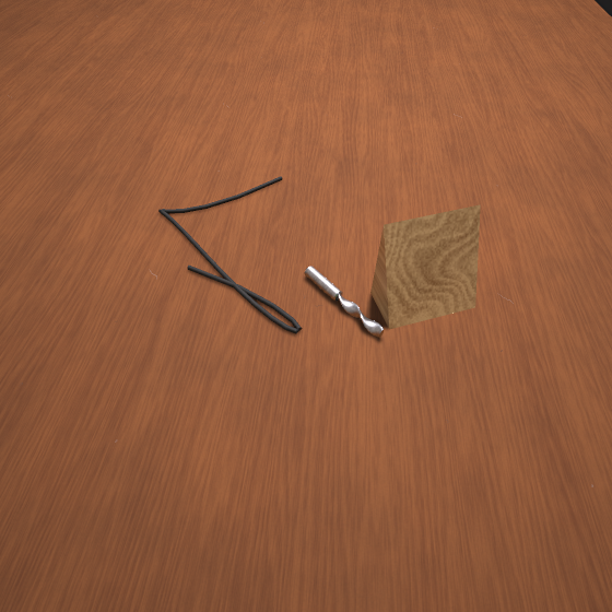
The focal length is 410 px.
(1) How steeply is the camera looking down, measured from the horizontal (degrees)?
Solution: 52°
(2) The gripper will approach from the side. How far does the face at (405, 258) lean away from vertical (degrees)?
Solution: 28°
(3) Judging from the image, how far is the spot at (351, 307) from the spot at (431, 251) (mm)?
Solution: 60 millimetres
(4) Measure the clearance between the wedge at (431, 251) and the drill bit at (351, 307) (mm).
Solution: 7 millimetres
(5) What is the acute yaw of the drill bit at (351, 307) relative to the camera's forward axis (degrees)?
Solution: 40°
